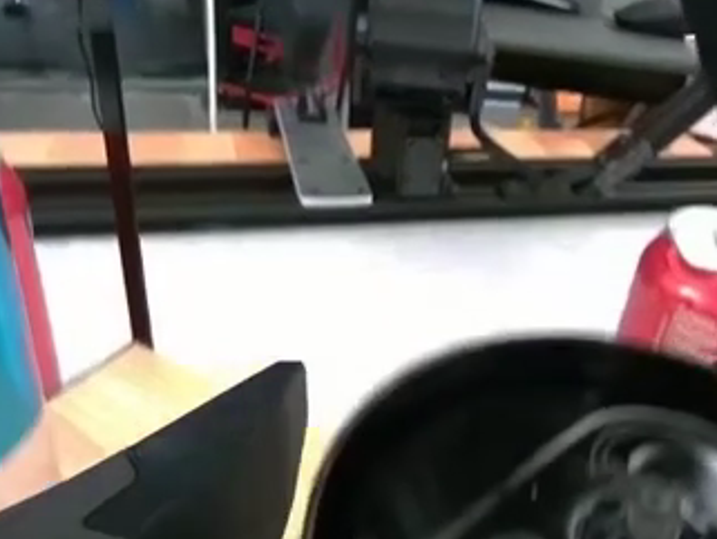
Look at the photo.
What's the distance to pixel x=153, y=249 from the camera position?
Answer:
Looks like 46.8 centimetres.
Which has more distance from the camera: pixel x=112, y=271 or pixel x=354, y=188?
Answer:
Pixel x=354, y=188, it's more distant.
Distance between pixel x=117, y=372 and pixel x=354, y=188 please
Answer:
The distance is about 25.3 centimetres.
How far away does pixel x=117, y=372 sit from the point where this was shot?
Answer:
I'd estimate 30.4 centimetres.
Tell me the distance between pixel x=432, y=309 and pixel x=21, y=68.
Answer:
Roughly 322.8 centimetres in a straight line.
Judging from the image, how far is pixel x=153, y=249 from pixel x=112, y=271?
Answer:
Approximately 3.3 centimetres.
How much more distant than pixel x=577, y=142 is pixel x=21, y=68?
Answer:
Around 250.9 centimetres deeper.
